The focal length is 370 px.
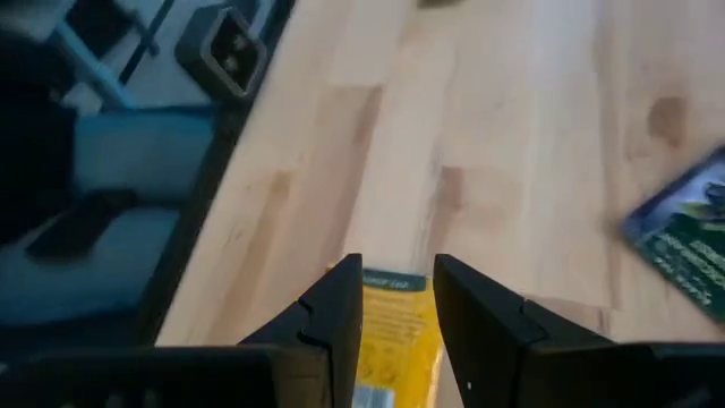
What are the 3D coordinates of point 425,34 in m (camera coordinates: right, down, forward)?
(0.037, -0.115, 0.250)

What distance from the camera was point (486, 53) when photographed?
0.232m

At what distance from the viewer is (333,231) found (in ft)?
0.677

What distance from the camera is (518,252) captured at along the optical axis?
17.8 centimetres

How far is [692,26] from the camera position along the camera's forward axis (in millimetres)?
205

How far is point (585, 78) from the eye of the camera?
0.208 metres

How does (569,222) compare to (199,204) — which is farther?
(199,204)

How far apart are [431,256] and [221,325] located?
119 mm

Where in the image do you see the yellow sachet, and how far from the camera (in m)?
(390, 329), 0.173 m

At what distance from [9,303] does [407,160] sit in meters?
0.279

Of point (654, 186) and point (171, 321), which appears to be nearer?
point (654, 186)

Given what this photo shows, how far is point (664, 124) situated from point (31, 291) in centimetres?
39.5

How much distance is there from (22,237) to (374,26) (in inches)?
11.75

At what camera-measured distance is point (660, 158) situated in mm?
180

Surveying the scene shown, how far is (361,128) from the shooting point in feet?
0.757

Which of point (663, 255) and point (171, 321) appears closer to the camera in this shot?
point (663, 255)

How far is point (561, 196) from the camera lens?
184 mm

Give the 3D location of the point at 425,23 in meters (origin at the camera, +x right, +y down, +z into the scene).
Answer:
(0.038, -0.125, 0.255)
